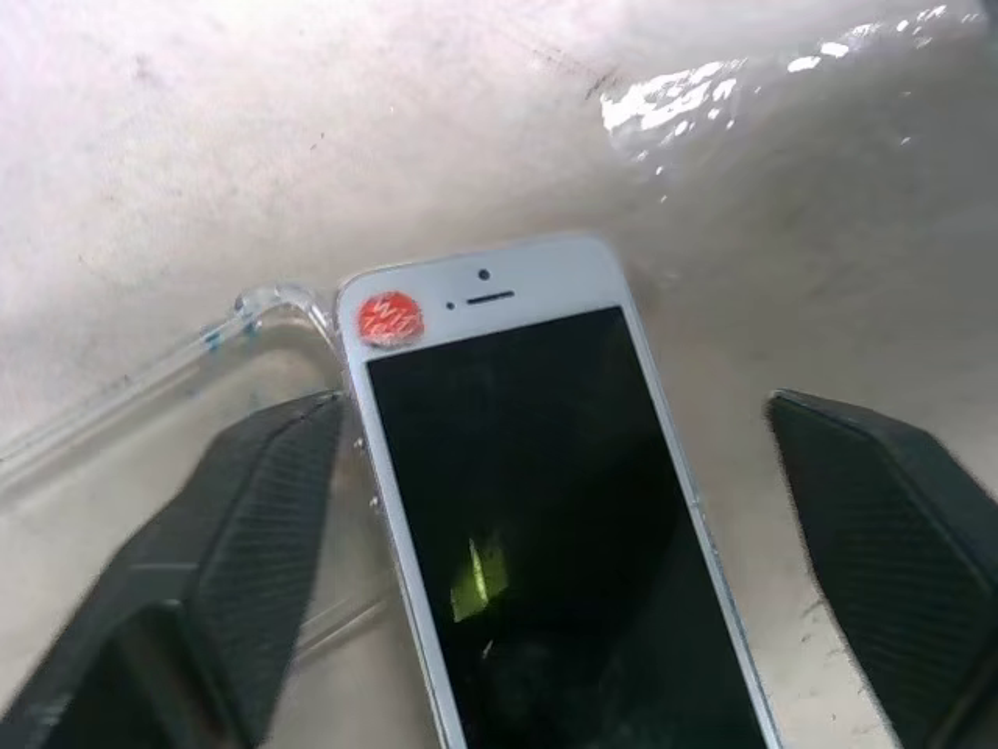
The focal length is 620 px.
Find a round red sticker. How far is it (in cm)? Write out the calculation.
Pixel: (390, 319)
Opposite edges: (359, 327), (420, 312)
Apparent span = √((420 - 359)² + (327 - 312)²) = 63 px
Physical span ≈ 1.1 cm
Distance from the camera = focal length · physical span / apparent span = 620 · 1.1 / 63 = 10.8 cm
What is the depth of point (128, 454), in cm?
11.3
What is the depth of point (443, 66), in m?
0.13
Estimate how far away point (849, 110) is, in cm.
13.6
